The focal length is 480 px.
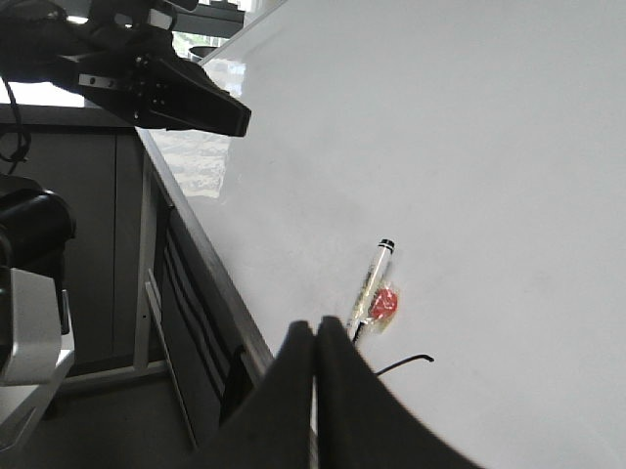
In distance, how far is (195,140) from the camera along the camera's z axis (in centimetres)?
77.2

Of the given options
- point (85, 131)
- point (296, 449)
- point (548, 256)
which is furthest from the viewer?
point (85, 131)

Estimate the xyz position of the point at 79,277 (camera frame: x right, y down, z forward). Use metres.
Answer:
(-0.587, 0.131, 1.194)

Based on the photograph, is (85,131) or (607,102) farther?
(85,131)

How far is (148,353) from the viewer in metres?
1.39

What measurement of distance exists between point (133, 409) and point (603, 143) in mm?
1323

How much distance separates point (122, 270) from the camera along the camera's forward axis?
123.3 centimetres

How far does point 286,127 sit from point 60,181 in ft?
2.11

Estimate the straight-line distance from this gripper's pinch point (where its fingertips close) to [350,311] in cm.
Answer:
33.1

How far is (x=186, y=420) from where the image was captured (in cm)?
92.2

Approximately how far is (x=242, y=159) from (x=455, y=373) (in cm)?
42.9

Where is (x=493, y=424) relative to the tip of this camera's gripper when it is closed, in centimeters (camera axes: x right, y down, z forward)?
(12.2, 10.8, 21.9)

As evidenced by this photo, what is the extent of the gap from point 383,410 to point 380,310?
1.191ft

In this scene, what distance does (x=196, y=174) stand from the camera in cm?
71.2

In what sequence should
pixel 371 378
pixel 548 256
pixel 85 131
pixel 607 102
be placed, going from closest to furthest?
1. pixel 371 378
2. pixel 548 256
3. pixel 607 102
4. pixel 85 131

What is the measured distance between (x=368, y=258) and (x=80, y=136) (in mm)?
802

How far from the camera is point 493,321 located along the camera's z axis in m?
0.38

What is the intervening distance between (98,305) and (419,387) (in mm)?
1098

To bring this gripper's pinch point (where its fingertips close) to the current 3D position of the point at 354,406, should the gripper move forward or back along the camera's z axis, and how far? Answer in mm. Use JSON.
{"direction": "back", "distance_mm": 43}

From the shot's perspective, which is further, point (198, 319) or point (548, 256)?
point (198, 319)

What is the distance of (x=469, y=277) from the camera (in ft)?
1.34

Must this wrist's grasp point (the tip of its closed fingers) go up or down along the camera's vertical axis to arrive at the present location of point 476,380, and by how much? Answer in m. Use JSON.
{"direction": "down", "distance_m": 0.085}

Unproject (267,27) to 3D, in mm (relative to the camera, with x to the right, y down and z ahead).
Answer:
(-88, -353, 864)

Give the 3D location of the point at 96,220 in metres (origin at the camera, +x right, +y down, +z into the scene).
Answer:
(-0.520, -0.009, 1.137)

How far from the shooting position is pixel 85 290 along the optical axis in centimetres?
122.1

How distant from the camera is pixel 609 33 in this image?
46.8 centimetres

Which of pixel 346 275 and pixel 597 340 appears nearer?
pixel 597 340
